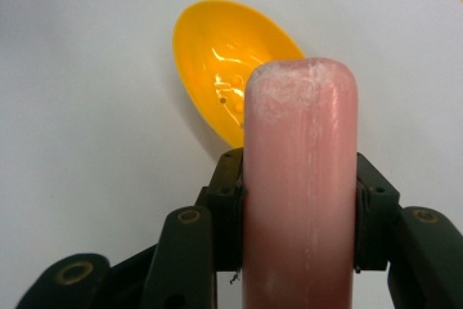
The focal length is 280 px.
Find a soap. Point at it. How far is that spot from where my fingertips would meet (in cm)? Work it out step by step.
Where the fingertips would meet: pixel (287, 170), depth ≈ 11.2 cm
Soap: pixel (301, 92), depth ≈ 7.0 cm
Forward = object depth − fingertip depth = 7.0 − 11.2 = -4.2 cm
Right of the fingertips ≈ 0.0 cm
Down from the fingertips ≈ -2.2 cm
Straight-line distance = √(forward² + right² + down²) = √((-4.2)² + 0.0² + (-2.2)²) = 4.7 cm
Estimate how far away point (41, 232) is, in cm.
20.2
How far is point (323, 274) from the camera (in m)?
0.074
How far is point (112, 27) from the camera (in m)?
0.236
